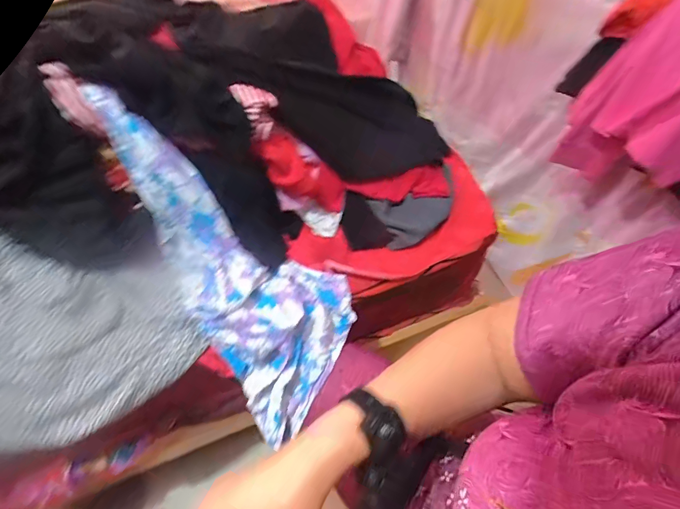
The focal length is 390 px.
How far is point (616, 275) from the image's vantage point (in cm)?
22.8

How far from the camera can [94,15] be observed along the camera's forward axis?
0.452 meters

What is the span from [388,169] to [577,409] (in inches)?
20.21

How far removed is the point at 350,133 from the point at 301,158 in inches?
4.24

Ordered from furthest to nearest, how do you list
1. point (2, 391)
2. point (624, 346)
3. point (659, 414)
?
point (2, 391) > point (624, 346) > point (659, 414)

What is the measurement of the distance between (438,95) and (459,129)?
16.2 cm

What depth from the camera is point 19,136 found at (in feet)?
1.467

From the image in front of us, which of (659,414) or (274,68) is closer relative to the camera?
(659,414)

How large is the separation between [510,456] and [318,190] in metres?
0.445

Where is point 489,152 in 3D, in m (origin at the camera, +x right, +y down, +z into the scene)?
(0.456, -0.311, 1.175)

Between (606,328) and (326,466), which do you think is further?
(326,466)

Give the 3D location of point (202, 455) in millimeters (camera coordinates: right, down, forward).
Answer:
(-260, 381, 732)

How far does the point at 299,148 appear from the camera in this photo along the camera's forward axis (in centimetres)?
58.1

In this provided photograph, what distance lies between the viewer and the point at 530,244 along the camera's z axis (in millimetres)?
1038

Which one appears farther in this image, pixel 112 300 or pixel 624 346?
pixel 112 300

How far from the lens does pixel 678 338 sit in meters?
0.179

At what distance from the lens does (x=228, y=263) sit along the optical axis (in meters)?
0.515

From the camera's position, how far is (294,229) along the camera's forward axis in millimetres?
614

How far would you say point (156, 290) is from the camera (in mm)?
503

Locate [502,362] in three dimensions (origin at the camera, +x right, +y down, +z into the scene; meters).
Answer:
(0.143, 0.095, 0.340)

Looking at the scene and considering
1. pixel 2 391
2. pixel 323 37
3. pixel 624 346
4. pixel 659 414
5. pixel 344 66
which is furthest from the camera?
pixel 344 66

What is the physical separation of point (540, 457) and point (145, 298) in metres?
0.461

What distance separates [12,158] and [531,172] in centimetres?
101.1
